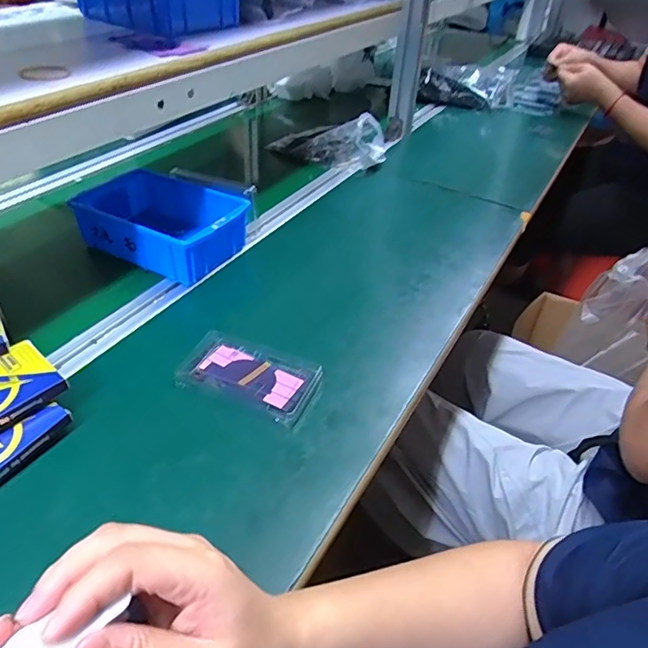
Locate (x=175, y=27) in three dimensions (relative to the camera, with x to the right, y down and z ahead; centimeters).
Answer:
(-18.0, -35.7, 64.4)

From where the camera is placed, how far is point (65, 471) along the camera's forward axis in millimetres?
419

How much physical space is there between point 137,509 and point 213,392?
0.13 m

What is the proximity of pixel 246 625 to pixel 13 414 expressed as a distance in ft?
0.97

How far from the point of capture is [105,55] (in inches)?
27.60

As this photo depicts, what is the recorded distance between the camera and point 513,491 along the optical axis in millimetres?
660

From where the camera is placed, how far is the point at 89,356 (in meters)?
0.53

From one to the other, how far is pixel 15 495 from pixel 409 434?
1.651 feet

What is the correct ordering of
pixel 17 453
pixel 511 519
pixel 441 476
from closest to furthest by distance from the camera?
pixel 17 453 → pixel 511 519 → pixel 441 476

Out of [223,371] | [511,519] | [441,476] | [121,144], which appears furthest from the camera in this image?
[121,144]

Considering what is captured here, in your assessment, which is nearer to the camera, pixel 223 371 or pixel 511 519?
pixel 223 371

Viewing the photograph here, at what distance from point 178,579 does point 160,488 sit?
198 millimetres

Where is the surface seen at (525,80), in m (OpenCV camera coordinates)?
(0.504, -0.609, 1.362)

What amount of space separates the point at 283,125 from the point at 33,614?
1.18 meters

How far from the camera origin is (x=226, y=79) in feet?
4.00

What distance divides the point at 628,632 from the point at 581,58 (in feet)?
4.67

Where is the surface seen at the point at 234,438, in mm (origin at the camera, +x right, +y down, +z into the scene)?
(-79, 101, 454)

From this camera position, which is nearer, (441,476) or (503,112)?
(441,476)

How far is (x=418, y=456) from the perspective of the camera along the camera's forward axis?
73.9 centimetres

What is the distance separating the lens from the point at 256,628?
24.4cm

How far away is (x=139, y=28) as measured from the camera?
655 millimetres

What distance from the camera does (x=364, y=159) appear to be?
36.25 inches

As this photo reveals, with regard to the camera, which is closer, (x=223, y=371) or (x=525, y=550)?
(x=525, y=550)
